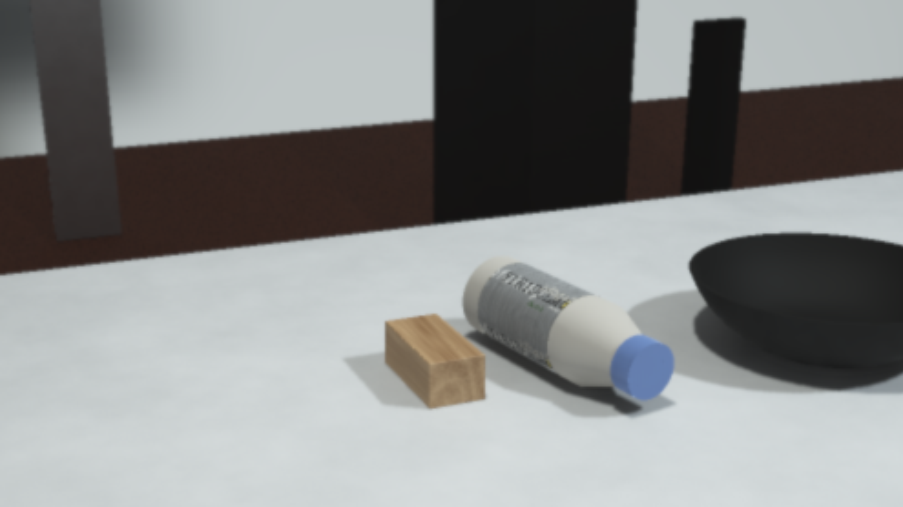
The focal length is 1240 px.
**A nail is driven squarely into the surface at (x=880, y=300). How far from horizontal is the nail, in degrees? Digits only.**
50

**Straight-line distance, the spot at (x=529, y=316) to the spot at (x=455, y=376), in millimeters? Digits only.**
58

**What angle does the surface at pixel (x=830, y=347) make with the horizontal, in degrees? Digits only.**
51

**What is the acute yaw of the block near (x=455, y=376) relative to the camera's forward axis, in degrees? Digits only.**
24

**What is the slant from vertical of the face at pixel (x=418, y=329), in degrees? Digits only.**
90

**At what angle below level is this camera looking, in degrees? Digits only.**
18

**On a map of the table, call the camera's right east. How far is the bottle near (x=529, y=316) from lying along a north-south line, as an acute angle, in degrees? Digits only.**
34

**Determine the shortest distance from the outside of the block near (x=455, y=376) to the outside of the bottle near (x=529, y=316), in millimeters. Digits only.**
24

